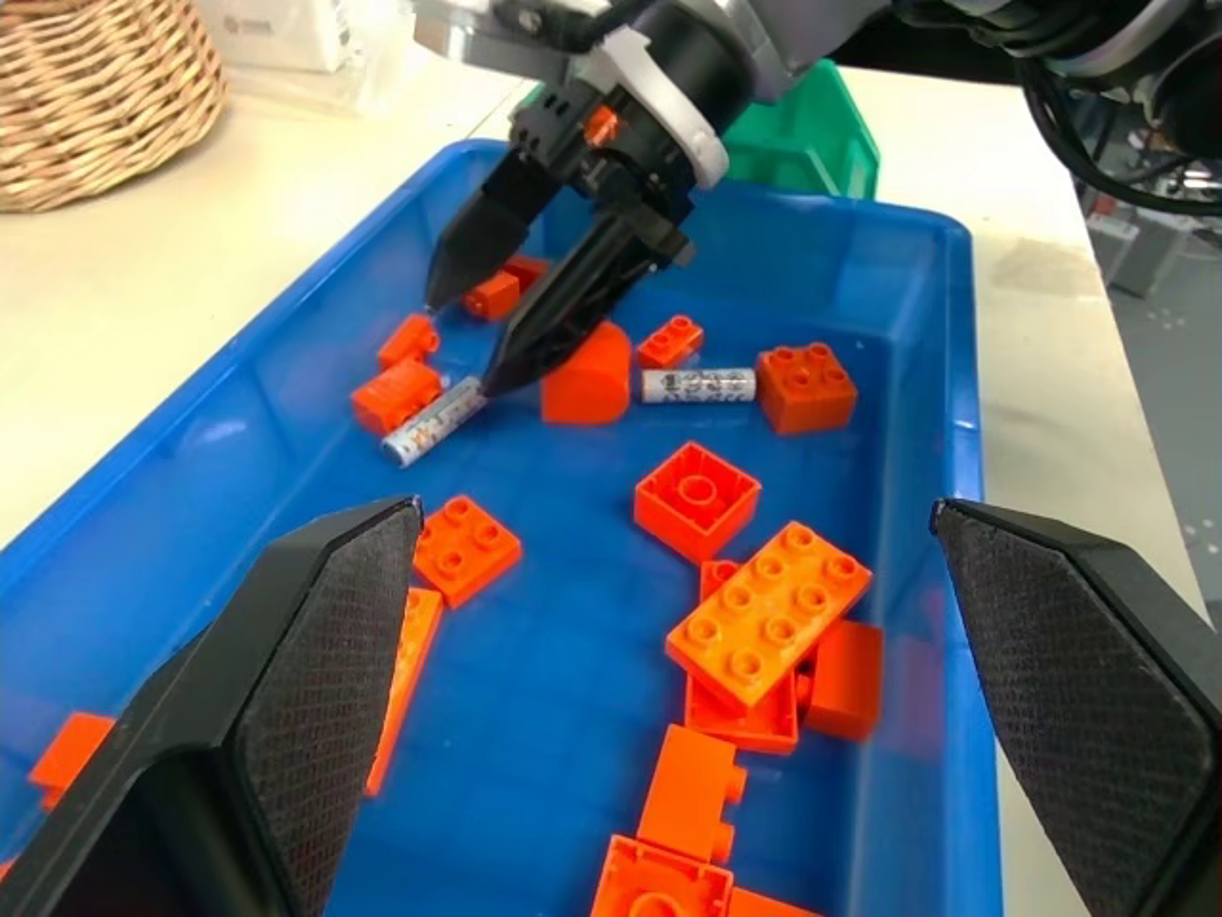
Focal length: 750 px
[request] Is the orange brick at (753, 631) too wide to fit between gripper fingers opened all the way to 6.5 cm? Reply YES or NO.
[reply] NO
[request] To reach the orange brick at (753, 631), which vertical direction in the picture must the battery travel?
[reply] Down
